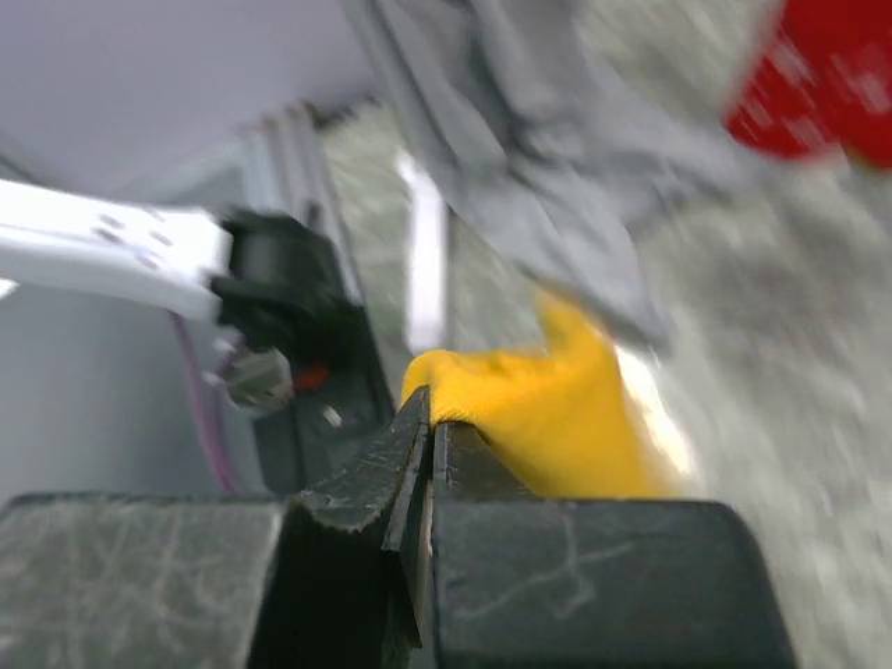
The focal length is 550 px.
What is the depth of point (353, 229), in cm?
54.6
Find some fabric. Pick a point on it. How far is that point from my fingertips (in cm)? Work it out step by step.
Where the fingertips would meet: pixel (437, 400), depth ≈ 14.9 cm
Fabric: pixel (537, 145), depth ≈ 49.1 cm
Forward = object depth - fingertip depth = 49.1 - 14.9 = 34.2 cm
Right of the fingertips ≈ 7.8 cm
Down from the fingertips ≈ -18.6 cm
Total distance = √(forward² + right² + down²) = √(34.2² + 7.8² + (-18.6)²) = 39.7 cm
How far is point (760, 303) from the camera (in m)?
0.413
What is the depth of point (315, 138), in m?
0.606
